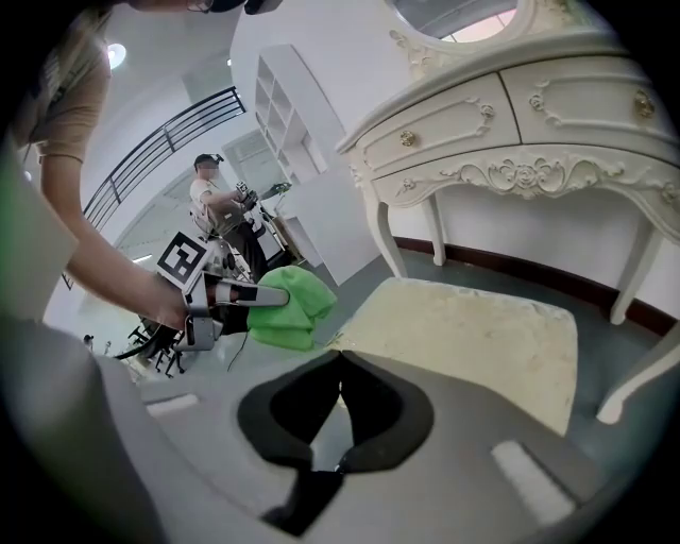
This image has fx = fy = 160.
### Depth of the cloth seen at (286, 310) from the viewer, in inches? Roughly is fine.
About 10 inches.

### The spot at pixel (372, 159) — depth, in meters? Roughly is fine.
Around 0.38 meters.

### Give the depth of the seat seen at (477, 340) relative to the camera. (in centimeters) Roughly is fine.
Around 15 centimeters.

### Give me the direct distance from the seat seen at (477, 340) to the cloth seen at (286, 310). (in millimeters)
I get 268 millimeters.

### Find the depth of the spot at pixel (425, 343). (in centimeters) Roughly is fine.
About 18 centimeters.

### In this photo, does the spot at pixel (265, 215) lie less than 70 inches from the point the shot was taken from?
No

